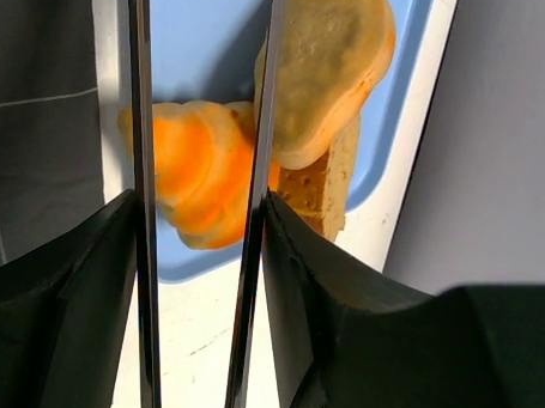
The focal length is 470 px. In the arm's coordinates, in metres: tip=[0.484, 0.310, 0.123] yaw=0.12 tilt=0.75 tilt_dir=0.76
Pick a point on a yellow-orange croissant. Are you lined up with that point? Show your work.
Yellow-orange croissant: pixel (195, 166)
Spot straight below the gripper: (81, 101)
Error right in the image ≈ 0.033 m
Error up in the image ≈ -0.026 m
Image right, in the arm's axes = (cos(yaw), sin(yaw)) = (cos(0.12), sin(0.12)) = (0.993, 0.120)
Image up, in the arm's axes = (-sin(yaw), cos(yaw)) = (-0.120, 0.993)
Move = error right × image right + error up × image up = 0.033 × (0.993, 0.120) + (-0.026) × (-0.120, 0.993) = (0.036, -0.022) m
Goal = tip + move = (0.484, 0.310) + (0.036, -0.022) = (0.520, 0.288) m
Distance to move = √(0.036² + (-0.022)²) = 0.042 m
Lined up (within 0.02 m)? 0.042 ≥ 0.02, so no
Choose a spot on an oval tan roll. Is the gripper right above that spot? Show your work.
Oval tan roll: pixel (333, 41)
Spot straight below the gripper: (81, 101)
Error right in the image ≈ 0.101 m
Error up in the image ≈ 0.026 m
Image right, in the arm's axes = (cos(yaw), sin(yaw)) = (cos(0.12), sin(0.12)) = (0.993, 0.120)
Image up, in the arm's axes = (-sin(yaw), cos(yaw)) = (-0.120, 0.993)
Move = error right × image right + error up × image up = 0.101 × (0.993, 0.120) + 0.026 × (-0.120, 0.993) = (0.097, 0.038) m
Goal = tip + move = (0.484, 0.310) + (0.097, 0.038) = (0.581, 0.348) m
Distance to move = √(0.097² + 0.038²) = 0.104 m
Lined up (within 0.02 m)? 0.104 ≥ 0.02, so no
